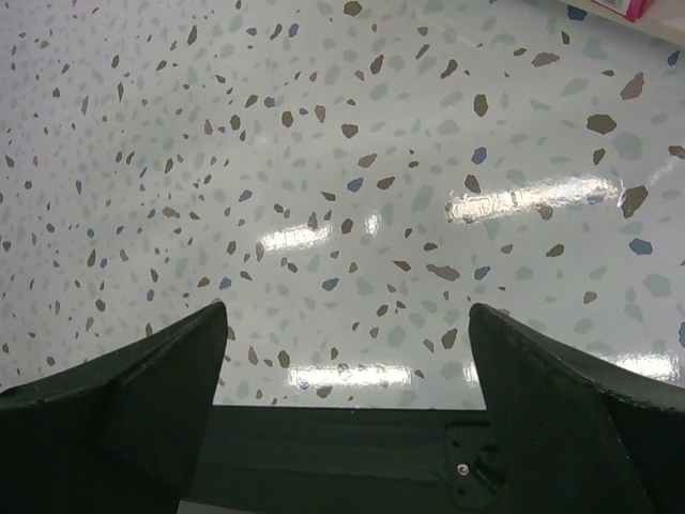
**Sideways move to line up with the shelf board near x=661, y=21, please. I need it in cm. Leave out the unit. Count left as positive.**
-20.1

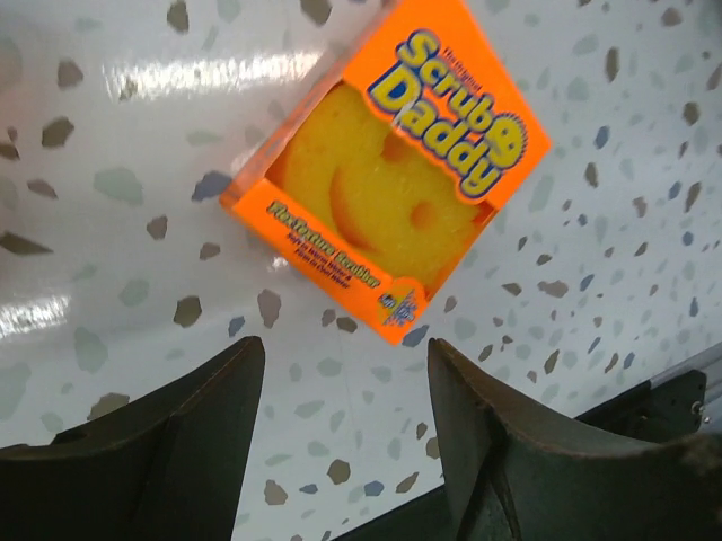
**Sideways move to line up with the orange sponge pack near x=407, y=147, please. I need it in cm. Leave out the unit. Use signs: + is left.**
-2.6

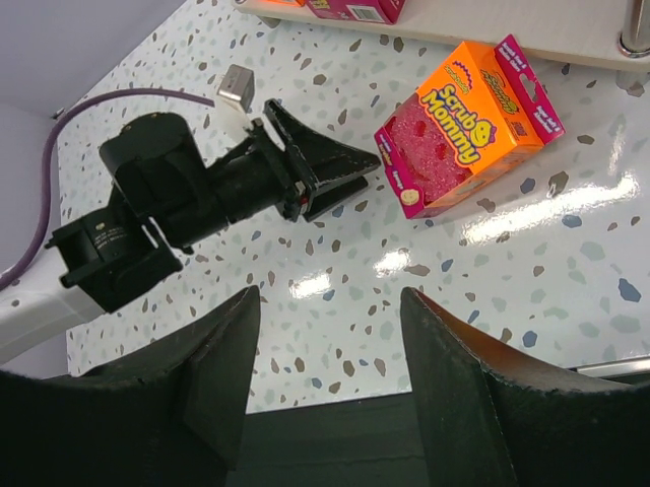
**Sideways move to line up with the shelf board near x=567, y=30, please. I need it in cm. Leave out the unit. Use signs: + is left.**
-18.9

